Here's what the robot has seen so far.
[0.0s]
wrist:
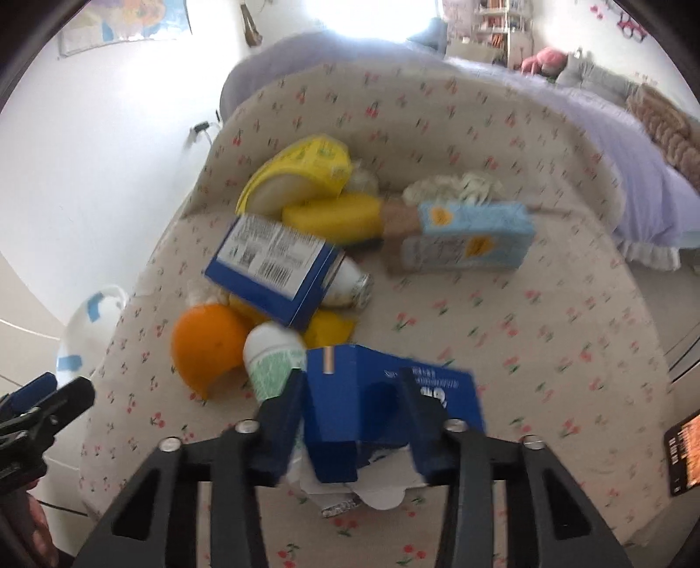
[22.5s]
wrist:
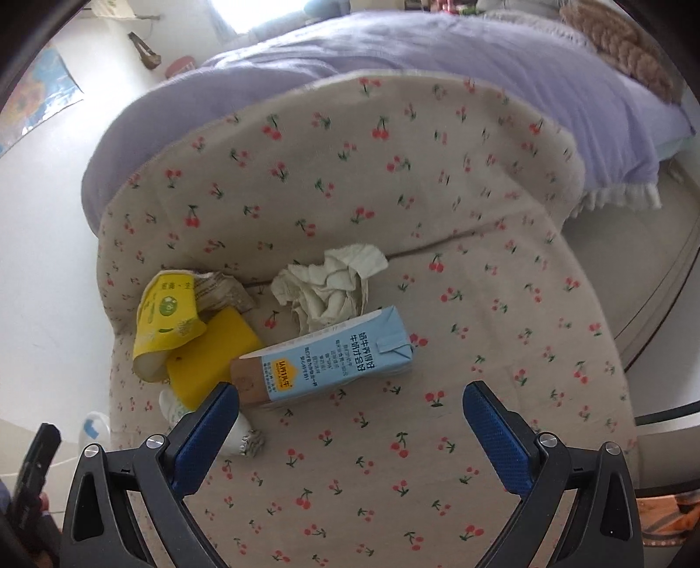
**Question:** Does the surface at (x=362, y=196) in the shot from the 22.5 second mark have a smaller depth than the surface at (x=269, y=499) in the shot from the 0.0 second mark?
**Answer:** Nope.

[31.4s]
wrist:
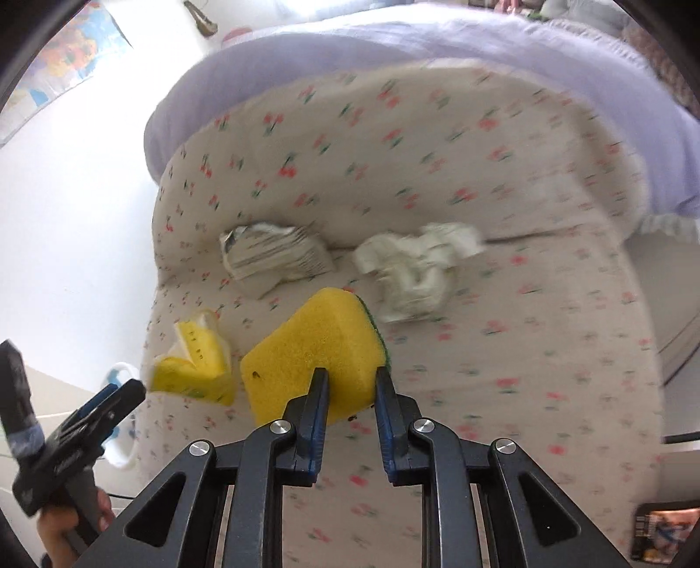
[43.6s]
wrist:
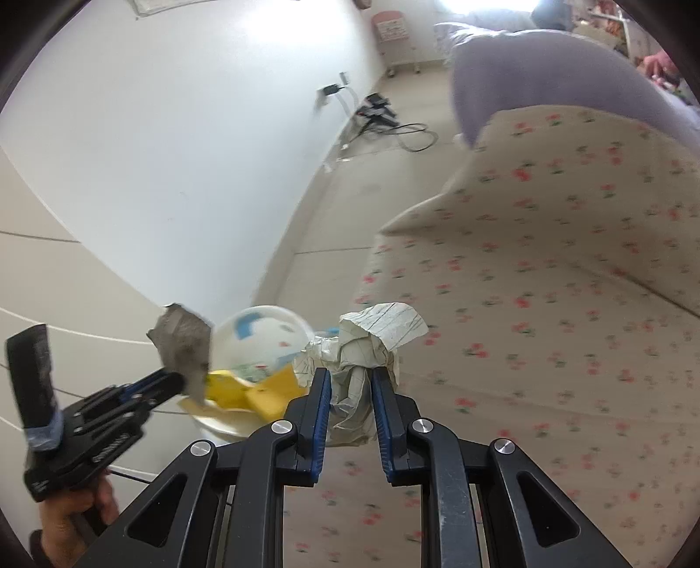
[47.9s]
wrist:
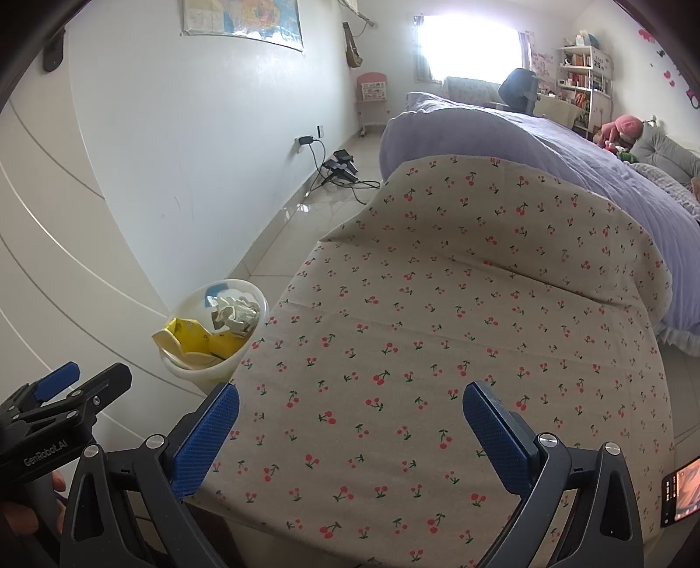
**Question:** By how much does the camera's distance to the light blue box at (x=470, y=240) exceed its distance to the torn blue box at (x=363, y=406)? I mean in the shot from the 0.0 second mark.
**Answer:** Approx. 0.074 m.

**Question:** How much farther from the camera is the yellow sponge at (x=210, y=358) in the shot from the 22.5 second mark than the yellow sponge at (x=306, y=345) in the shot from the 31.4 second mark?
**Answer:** 0.063 m.

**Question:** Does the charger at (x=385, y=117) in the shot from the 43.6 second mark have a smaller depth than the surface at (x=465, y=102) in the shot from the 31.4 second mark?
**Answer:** Nope.

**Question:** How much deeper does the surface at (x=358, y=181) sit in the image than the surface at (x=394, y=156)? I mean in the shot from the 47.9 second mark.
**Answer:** Approx. 1.092 m.

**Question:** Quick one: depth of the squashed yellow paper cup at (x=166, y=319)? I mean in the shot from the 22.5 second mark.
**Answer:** Approx. 0.169 m.

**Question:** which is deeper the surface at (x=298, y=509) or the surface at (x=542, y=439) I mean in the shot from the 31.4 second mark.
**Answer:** The surface at (x=298, y=509).

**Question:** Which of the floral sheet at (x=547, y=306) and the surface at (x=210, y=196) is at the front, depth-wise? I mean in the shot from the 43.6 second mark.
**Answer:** The floral sheet at (x=547, y=306).

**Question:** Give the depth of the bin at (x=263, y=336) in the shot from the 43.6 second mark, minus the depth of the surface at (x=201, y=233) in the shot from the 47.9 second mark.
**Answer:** -0.309 m.

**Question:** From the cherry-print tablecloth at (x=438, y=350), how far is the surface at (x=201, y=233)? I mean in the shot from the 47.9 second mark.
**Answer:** Approx. 0.712 m.

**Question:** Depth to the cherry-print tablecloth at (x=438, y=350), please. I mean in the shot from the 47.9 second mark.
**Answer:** Approx. 0.278 m.

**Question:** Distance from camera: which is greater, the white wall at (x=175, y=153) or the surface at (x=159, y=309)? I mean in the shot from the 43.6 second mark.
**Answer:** The white wall at (x=175, y=153).

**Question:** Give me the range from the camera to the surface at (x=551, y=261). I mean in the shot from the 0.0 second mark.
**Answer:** Approx. 0.207 m.

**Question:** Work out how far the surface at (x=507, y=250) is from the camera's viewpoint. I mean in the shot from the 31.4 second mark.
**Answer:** Approx. 0.199 m.

